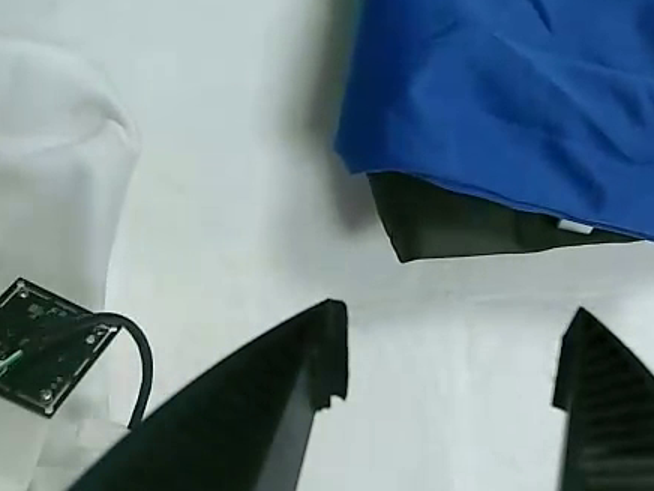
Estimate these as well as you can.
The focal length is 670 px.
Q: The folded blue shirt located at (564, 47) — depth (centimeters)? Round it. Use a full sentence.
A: The estimated depth of the folded blue shirt located at (564, 47) from the camera is 25 cm.
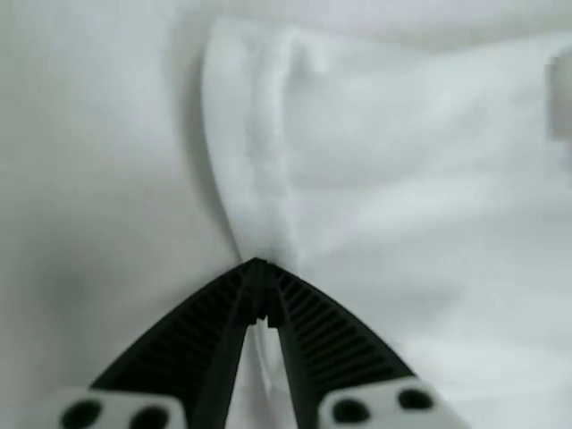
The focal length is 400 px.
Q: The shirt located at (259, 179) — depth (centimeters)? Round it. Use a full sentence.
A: The estimated depth of the shirt located at (259, 179) from the camera is 12 cm.
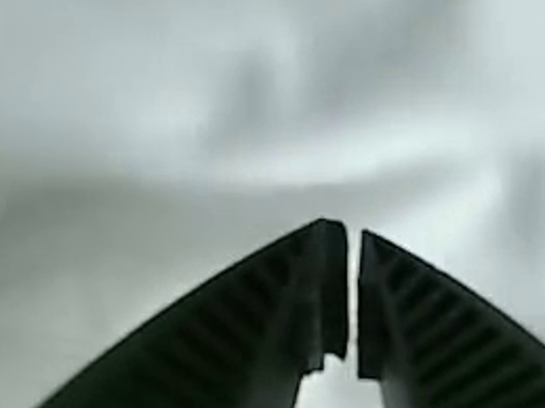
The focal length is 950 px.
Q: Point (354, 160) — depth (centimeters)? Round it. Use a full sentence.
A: The estimated depth of point (354, 160) from the camera is 18 cm.
